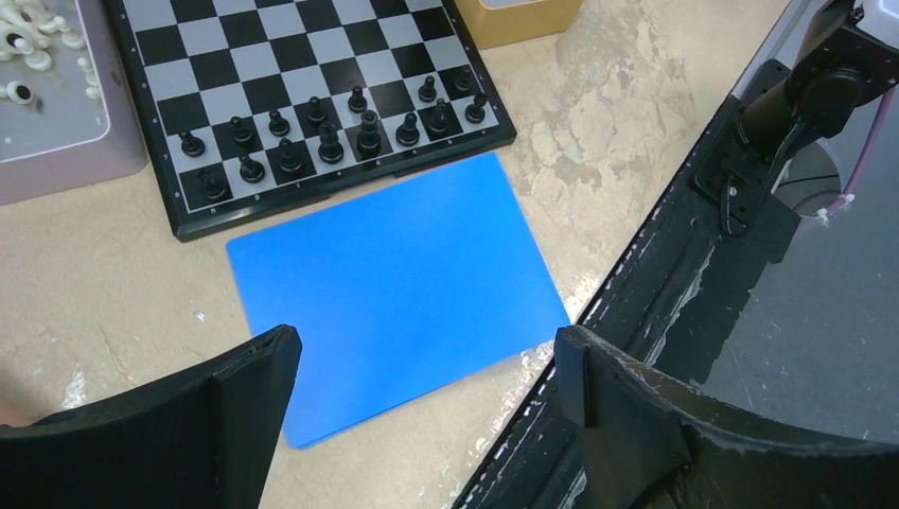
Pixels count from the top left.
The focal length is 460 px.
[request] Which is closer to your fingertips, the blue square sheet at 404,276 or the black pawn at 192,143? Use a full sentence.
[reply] Considering the blue square sheet at 404,276 and the black pawn at 192,143, the one nearest the gripper tips turns out to be the blue square sheet.
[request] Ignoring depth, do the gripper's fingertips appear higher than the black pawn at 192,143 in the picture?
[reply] No.
